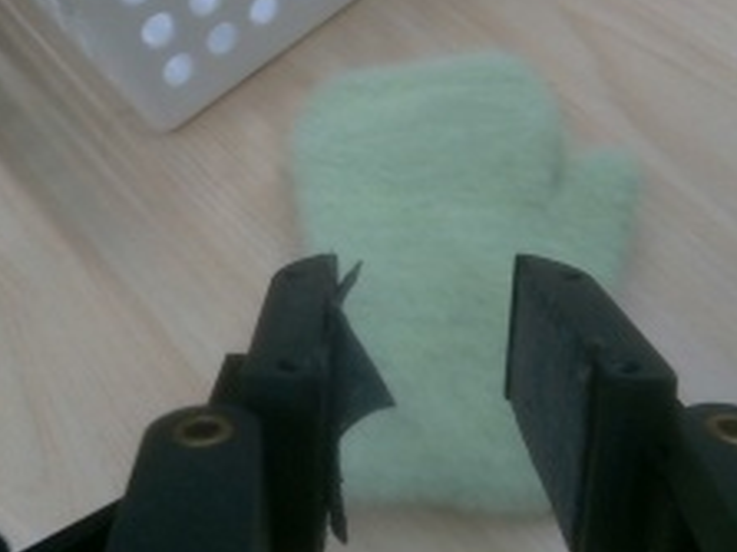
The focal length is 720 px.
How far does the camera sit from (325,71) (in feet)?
0.714

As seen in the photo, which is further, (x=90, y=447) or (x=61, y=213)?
(x=61, y=213)

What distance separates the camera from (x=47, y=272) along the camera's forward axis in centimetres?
20.2

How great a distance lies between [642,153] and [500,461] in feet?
0.303

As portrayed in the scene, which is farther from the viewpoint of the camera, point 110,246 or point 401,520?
point 110,246

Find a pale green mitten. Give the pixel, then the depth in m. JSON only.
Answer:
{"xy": [454, 249], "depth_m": 0.181}

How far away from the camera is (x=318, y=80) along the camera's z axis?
0.709ft

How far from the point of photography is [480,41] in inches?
8.46

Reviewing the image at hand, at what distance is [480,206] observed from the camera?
0.185 meters

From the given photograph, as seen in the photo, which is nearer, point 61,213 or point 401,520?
point 401,520

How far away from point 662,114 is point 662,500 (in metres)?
0.150

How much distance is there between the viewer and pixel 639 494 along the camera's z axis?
76mm

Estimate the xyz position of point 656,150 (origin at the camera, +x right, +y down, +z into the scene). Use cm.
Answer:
(7.7, -3.4, 19.3)

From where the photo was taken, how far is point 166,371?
0.185m

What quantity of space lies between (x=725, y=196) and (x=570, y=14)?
7.3cm

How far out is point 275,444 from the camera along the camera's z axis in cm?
7.5

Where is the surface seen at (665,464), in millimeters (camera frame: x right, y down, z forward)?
(30, 19, 73)
